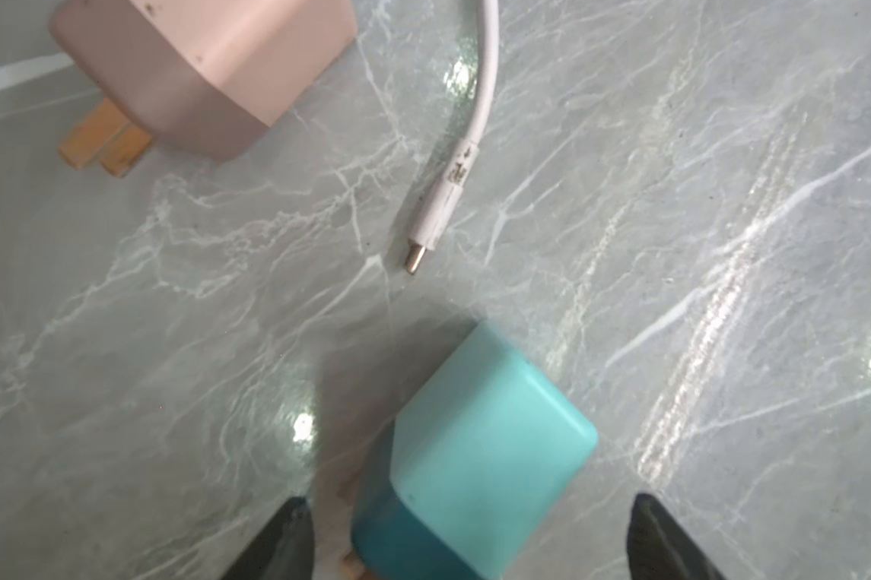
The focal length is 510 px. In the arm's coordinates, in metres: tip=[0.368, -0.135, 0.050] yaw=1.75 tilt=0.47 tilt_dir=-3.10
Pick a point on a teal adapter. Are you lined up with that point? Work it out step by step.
Teal adapter: pixel (474, 477)
Spot straight below the gripper: (478, 519)
Gap right in the picture ≈ 0.000 m
Gap up in the picture ≈ 0.009 m
Picture right, in the arm's axes = (cos(yaw), sin(yaw)) = (cos(1.75), sin(1.75)) = (-0.178, 0.984)
Picture up, in the arm's axes = (-sin(yaw), cos(yaw)) = (-0.984, -0.178)
Move = gap right × picture right + gap up × picture up = 0.000 × (-0.178, 0.984) + 0.009 × (-0.984, -0.178) = (-0.009, -0.002) m
New position = tip + move = (0.368, -0.135) + (-0.009, -0.002) = (0.359, -0.137) m
Distance to move = √((-0.009)² + (-0.002)²) = 0.009 m
Lined up (within 0.02 m)? 0.009 < 0.02, so yes
